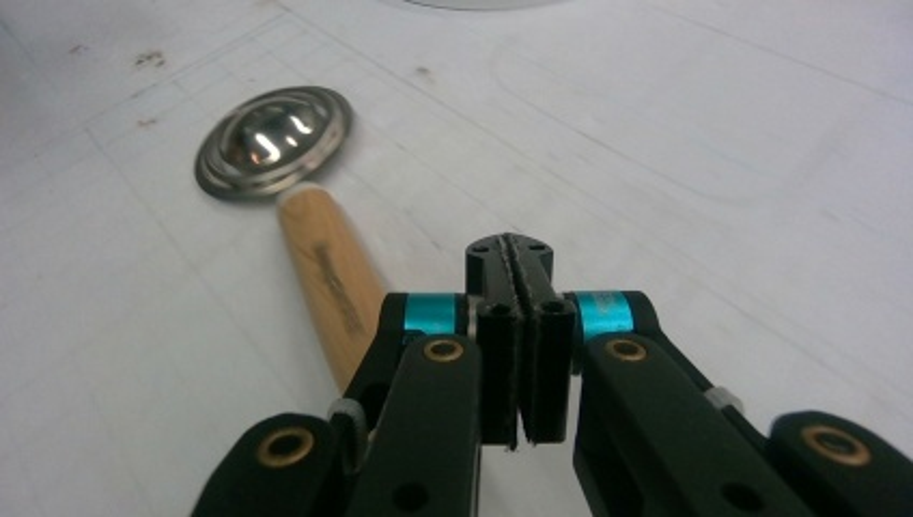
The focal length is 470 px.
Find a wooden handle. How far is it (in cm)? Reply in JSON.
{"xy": [336, 278], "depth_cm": 15.8}
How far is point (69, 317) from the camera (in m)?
0.169
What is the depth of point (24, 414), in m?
0.151
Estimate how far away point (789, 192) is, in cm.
17.4
